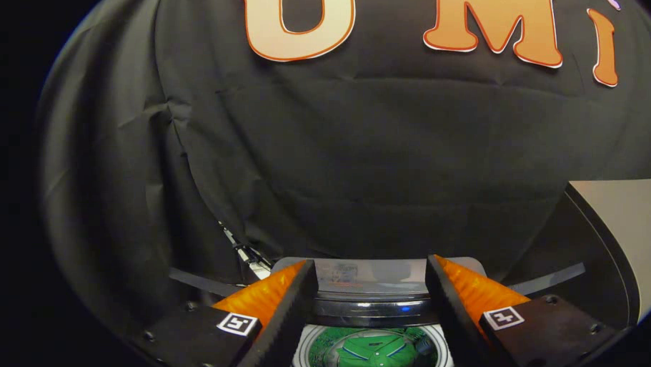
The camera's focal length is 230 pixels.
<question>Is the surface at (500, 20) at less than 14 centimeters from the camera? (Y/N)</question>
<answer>N.</answer>
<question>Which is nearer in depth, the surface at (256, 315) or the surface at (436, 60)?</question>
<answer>The surface at (256, 315) is closest.</answer>
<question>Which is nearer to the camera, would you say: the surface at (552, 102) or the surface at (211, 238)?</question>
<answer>The surface at (552, 102) is nearer.</answer>
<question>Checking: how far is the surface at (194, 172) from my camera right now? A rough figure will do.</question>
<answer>Approximately 67 centimeters.</answer>
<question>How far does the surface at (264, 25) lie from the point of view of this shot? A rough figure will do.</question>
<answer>Approximately 43 centimeters.</answer>
